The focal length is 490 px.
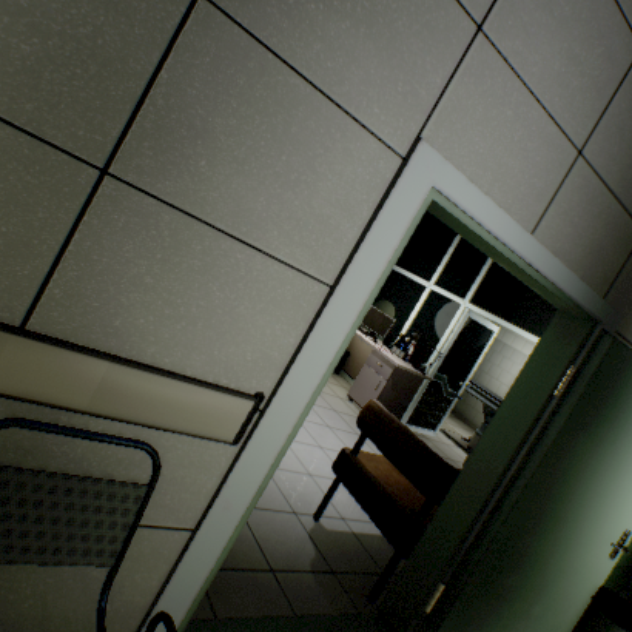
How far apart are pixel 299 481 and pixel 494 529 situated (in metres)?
1.69

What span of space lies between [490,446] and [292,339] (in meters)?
1.72

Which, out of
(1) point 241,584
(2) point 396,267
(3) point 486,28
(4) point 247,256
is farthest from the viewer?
(2) point 396,267

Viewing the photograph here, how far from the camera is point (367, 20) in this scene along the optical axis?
4.40 ft

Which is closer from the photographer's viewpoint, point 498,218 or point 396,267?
point 498,218

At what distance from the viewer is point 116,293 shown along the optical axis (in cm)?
130

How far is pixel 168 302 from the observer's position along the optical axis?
4.56 ft

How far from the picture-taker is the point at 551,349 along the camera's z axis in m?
2.80

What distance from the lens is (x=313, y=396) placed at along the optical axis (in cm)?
184

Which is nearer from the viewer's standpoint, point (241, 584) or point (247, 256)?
point (247, 256)

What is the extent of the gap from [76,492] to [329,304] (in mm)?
924

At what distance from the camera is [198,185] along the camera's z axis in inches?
50.8

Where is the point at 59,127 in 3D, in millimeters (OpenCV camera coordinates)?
(-591, -435, 1065)

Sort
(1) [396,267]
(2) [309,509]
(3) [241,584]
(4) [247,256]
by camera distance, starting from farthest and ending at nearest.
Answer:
1. (1) [396,267]
2. (2) [309,509]
3. (3) [241,584]
4. (4) [247,256]

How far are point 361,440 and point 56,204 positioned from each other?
9.47ft

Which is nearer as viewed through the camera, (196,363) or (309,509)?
(196,363)

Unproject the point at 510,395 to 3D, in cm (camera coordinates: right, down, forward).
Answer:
(108, 43, 288)

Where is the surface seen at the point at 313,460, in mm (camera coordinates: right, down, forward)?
(-35, 1283, 4657)

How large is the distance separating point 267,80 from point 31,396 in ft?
3.37

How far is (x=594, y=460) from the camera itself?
301 centimetres

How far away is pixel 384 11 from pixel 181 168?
2.46 feet

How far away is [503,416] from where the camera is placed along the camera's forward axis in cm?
288

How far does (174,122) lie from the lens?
119 cm
